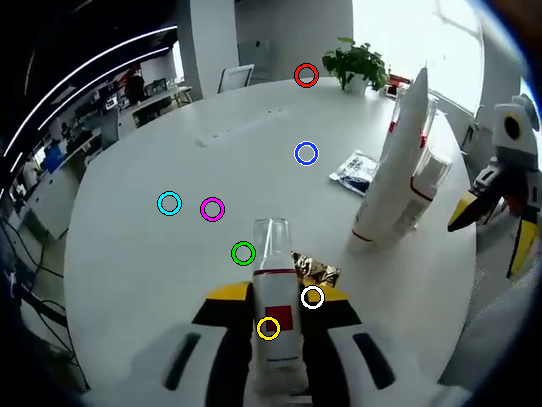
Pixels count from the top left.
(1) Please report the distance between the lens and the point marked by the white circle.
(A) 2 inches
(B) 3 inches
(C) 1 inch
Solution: B
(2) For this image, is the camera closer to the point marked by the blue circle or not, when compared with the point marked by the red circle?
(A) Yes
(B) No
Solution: A
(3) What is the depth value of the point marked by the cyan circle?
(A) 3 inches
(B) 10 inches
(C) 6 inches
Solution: B
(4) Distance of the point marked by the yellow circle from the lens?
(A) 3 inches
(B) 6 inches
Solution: A
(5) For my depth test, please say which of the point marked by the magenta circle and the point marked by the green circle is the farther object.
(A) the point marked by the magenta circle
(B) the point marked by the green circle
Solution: A
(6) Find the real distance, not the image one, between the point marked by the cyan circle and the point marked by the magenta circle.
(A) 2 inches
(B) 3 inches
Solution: B
